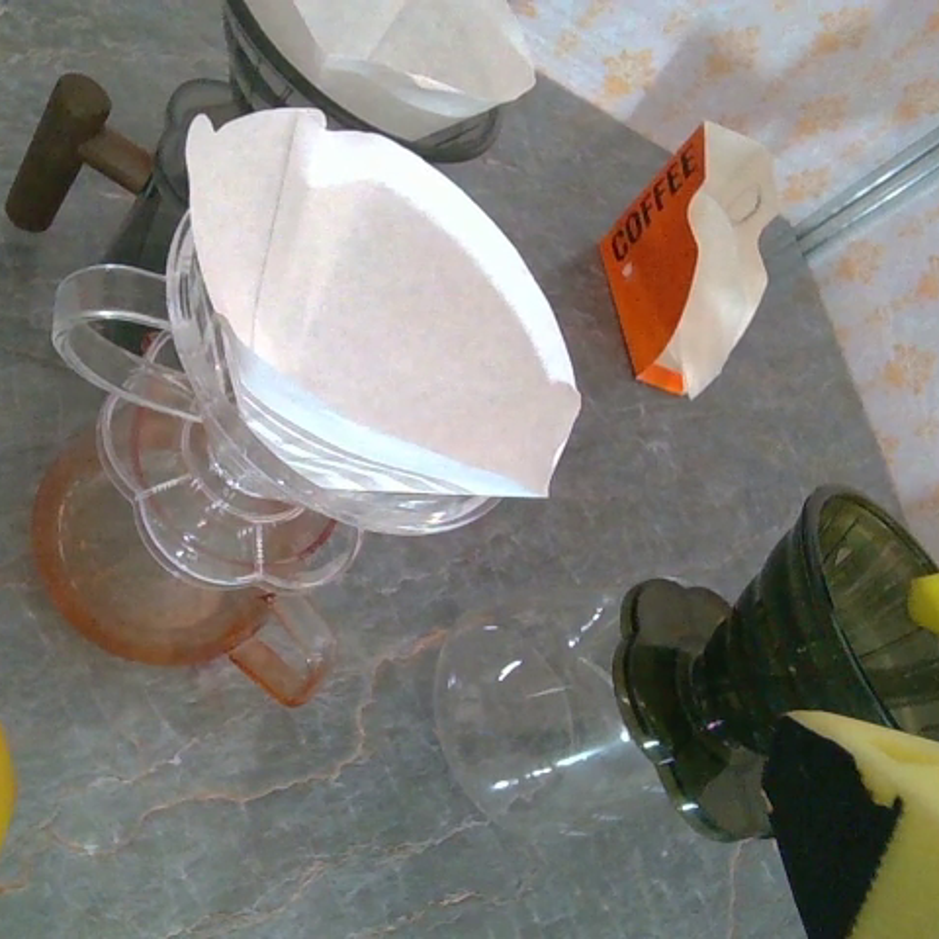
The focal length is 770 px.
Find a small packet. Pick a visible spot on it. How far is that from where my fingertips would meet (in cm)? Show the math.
Where the fingertips would meet: at (385, 756), depth ≈ 9.4 cm
Small packet: at (683, 259), depth ≈ 51.9 cm
Forward = object depth − fingertip depth = 51.9 − 9.4 = 42.5 cm
Right of the fingertips ≈ 20.8 cm
Down from the fingertips ≈ -17.9 cm
Total distance = √(forward² + right² + down²) = √(42.5² + 20.8² + (-17.9)²) = 50.6 cm
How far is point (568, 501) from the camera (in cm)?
46.7
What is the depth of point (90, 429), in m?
0.322
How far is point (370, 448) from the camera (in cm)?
15.8
